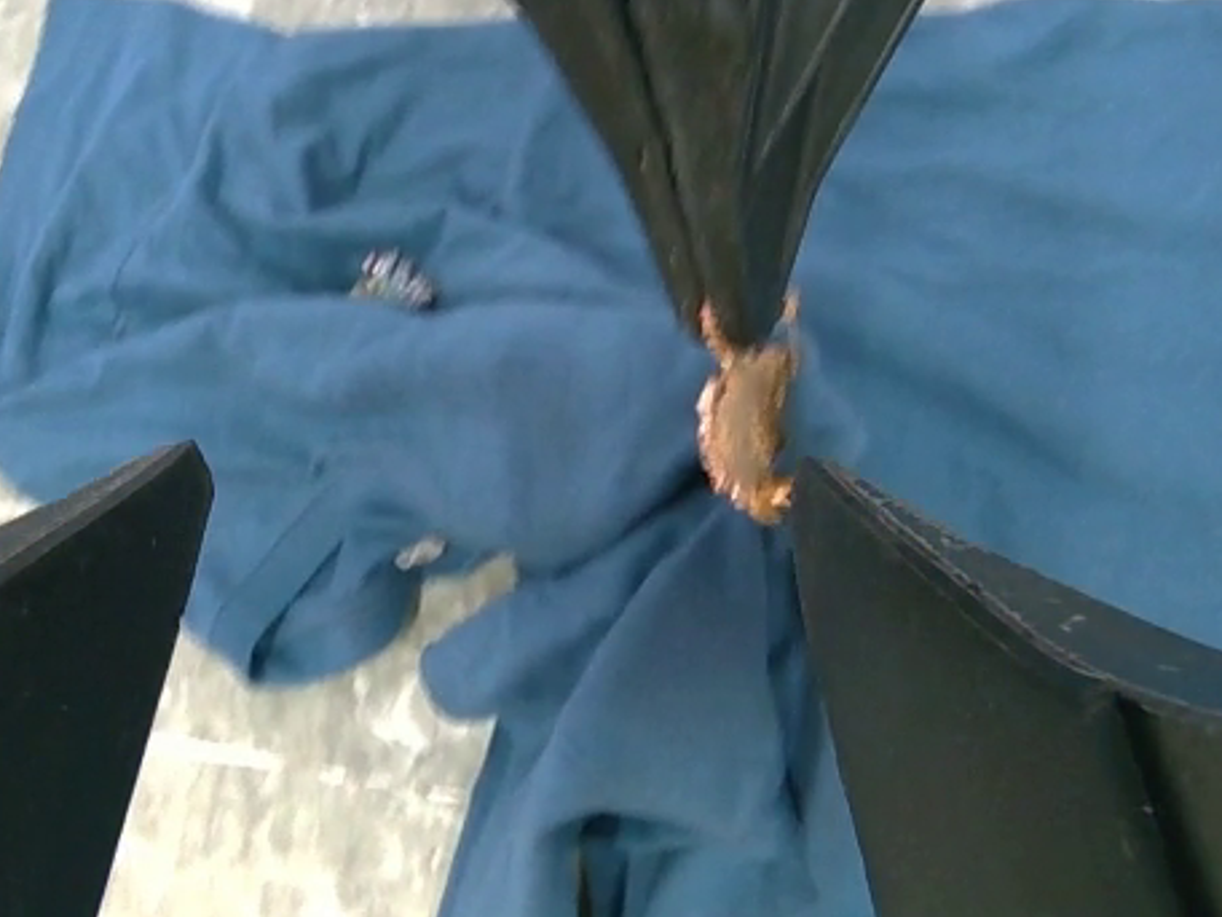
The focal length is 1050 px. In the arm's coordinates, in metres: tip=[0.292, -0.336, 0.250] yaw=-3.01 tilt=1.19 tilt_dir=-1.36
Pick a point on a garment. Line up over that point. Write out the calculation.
Garment: at (1070, 280)
Where the gripper would land: (625, 581)
Error right in the picture: about 0.150 m
Error up in the picture: about 0.107 m
Picture right, in the arm's axes = (cos(yaw), sin(yaw)) = (cos(-3.01), sin(-3.01)) = (-0.991, -0.131)
Picture up, in the arm's axes = (-sin(yaw), cos(yaw)) = (0.131, -0.991)
Move = error right * picture right + error up * picture up = 0.150 * (-0.991, -0.131) + 0.107 * (0.131, -0.991) = (-0.135, -0.126) m
Target = tip + move = (0.292, -0.336) + (-0.135, -0.126) = (0.157, -0.462) m
Length of the move = sqrt((-0.135)^2 + (-0.126)^2) = 0.185 m
Lined up before moving (within 0.02 m)? 0.185 >= 0.02, so no
